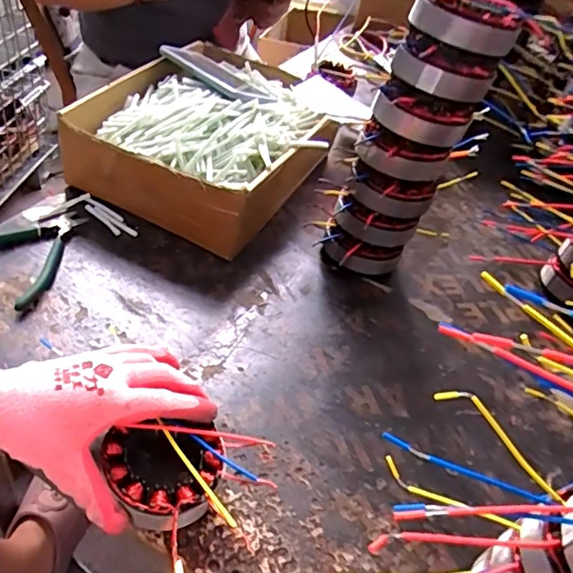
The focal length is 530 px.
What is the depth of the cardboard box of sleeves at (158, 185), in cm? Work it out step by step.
Edges: (63, 109), (278, 212)
True size ≈ 30.4 cm
Size in the image = √((278 - 63)² + (212 - 109)²) = 238 px
Distance = focal length · true size / size in the image = 530 · 30.4 / 238 = 67.7 cm
